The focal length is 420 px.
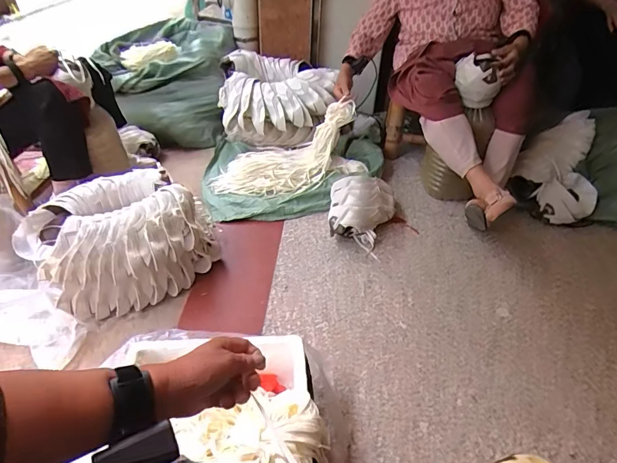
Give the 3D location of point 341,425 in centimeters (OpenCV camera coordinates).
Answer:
(6.8, 40.4, 86.4)

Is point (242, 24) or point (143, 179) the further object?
point (242, 24)

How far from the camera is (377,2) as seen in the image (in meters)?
1.389

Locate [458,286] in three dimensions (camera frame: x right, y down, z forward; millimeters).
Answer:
(422, 155, 1168)

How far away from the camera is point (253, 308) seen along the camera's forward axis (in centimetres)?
112.3

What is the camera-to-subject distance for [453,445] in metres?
0.845

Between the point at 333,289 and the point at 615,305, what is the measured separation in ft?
2.483

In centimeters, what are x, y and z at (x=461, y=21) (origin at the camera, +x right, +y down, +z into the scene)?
(48.8, -66.8, 132.4)

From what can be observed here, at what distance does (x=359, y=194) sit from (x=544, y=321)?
0.606 m

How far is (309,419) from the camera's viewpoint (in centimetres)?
69.8

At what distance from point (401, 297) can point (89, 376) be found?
878 mm

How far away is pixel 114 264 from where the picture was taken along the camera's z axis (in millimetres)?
1041

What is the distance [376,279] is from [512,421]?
47.3 centimetres

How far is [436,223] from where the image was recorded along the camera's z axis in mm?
1385

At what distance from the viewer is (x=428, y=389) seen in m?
0.934

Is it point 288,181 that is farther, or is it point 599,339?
point 288,181

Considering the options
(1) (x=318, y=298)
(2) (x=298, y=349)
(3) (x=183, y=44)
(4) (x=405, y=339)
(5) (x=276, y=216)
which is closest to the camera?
(2) (x=298, y=349)

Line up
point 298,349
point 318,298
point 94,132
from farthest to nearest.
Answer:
1. point 94,132
2. point 318,298
3. point 298,349

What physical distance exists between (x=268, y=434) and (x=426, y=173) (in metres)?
1.112

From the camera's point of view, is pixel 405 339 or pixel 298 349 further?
pixel 405 339

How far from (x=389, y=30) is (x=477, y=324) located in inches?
40.75

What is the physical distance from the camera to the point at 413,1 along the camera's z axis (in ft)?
4.391

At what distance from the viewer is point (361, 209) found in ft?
3.998
